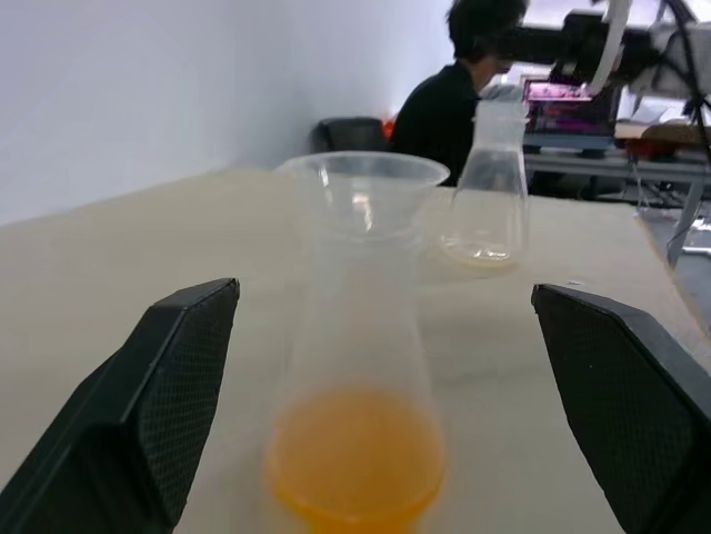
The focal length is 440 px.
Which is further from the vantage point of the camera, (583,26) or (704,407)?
(583,26)

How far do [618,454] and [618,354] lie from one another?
0.02 metres

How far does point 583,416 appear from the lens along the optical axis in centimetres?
7.9

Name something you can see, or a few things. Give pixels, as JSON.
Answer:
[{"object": "seated person", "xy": [450, 94]}]

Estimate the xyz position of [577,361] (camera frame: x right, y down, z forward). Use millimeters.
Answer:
(42, 17, 82)

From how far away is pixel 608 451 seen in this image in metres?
0.07

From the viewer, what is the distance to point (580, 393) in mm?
81

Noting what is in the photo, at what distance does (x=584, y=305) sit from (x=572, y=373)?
14mm

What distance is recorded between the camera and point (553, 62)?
338 mm

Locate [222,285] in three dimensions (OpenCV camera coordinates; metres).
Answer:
(-0.028, 0.003, 0.091)

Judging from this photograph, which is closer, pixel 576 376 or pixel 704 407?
pixel 704 407

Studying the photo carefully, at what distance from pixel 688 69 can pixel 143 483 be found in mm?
412

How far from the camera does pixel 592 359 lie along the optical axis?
0.08 meters

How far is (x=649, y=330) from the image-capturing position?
2.77 inches

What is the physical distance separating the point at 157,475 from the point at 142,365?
0.052 feet

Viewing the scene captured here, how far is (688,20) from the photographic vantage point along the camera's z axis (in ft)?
1.01

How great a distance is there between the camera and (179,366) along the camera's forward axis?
0.07 metres

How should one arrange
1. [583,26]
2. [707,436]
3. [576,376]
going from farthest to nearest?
[583,26] → [576,376] → [707,436]
